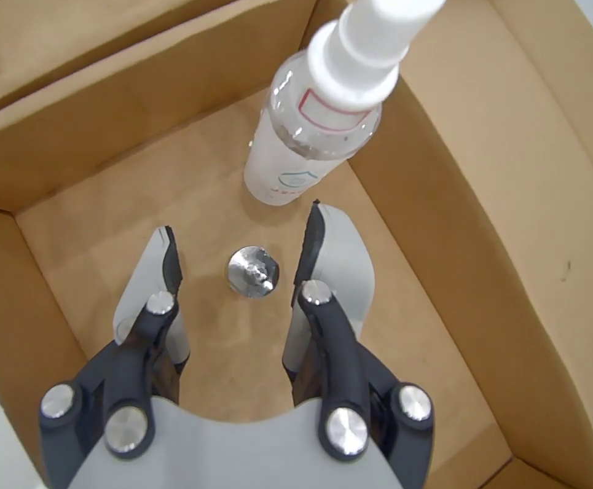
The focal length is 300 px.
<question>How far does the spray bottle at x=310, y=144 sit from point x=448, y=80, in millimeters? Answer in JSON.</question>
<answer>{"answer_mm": 119}</answer>
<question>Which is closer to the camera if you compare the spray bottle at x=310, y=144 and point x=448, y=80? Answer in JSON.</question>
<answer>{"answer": "spray bottle at x=310, y=144"}</answer>
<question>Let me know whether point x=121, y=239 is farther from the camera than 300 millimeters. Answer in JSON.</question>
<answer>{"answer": false}</answer>
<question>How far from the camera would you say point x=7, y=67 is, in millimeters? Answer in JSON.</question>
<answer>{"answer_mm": 150}</answer>
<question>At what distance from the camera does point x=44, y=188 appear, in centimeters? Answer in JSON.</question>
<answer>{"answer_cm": 14.7}</answer>
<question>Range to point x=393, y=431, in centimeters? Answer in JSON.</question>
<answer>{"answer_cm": 7.0}</answer>
